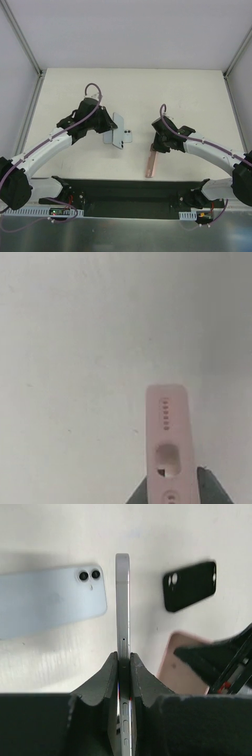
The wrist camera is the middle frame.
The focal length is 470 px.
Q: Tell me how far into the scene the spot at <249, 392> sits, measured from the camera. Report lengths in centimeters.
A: That's 19 cm.
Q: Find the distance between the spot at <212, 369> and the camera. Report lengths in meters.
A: 0.19 m, roughly.
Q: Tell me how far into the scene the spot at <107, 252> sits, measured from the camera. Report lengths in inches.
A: I'd say 8 in.
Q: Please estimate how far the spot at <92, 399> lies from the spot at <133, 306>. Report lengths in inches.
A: roughly 2 in
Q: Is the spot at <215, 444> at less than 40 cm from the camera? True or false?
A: True
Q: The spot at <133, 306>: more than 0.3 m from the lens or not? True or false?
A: False
